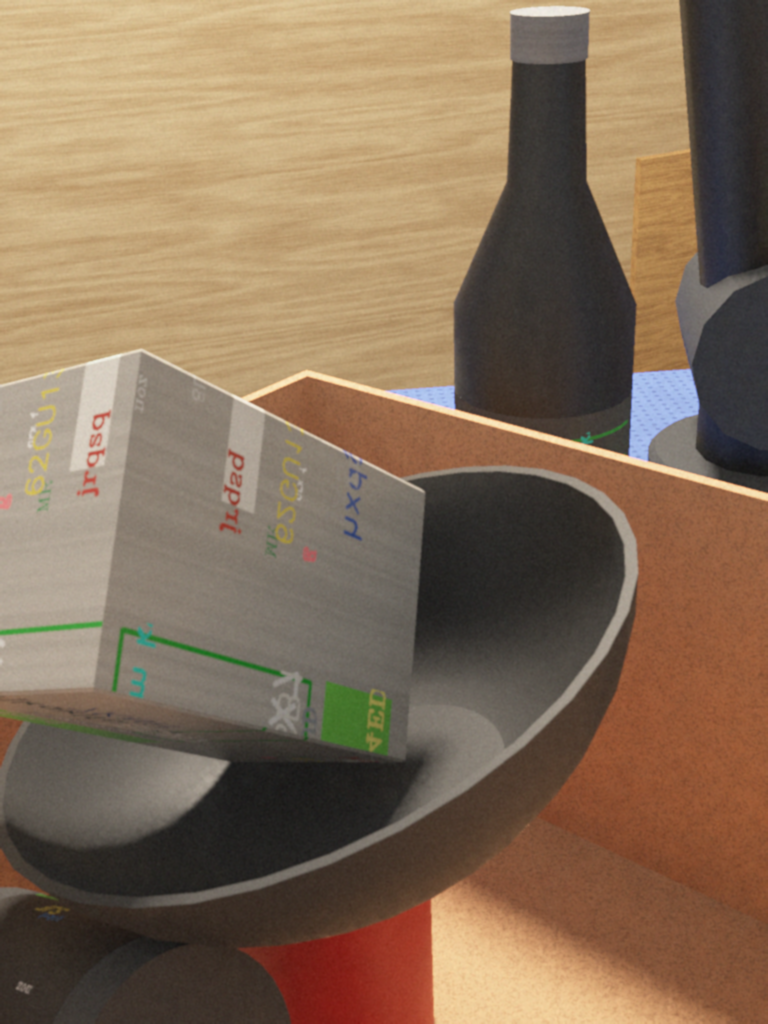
Checking: how far is the box near (200, 572) from the bowl near (473, 694), in inches? Just the number. 4.5
how far past the bowl near (473, 694) is point (521, 363), depth-wise
(in inches) Just the number. 5.7
Point (521, 363) is how far from point (239, 528), in inches? Just the number. 9.5
I'd like the distance from the camera to the box near (200, 572). (in inches) Just the number. 12.2
What's the z-distance of point (519, 222) from the camera, in inches? Just the number. 20.8
Verify: point (597, 236) has smaller depth from the camera than point (154, 734). No.
Is point (239, 528) nearer the camera than point (338, 331), or is it the reverse? point (239, 528)
